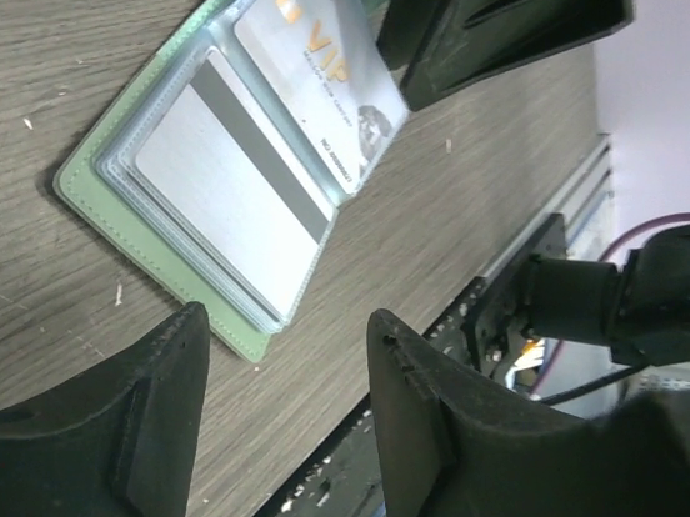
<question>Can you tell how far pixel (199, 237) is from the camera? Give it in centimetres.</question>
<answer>The camera is 17.2 centimetres from pixel (199, 237).</answer>
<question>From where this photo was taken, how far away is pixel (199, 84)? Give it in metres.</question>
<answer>Around 0.171 metres.</answer>
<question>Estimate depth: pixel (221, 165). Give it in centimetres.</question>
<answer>Around 17.8 centimetres.</answer>
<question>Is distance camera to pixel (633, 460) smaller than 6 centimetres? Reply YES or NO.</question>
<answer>YES</answer>
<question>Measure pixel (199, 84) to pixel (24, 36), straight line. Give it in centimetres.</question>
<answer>Around 5.2 centimetres.</answer>
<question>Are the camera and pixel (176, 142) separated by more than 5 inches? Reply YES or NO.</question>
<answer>YES</answer>
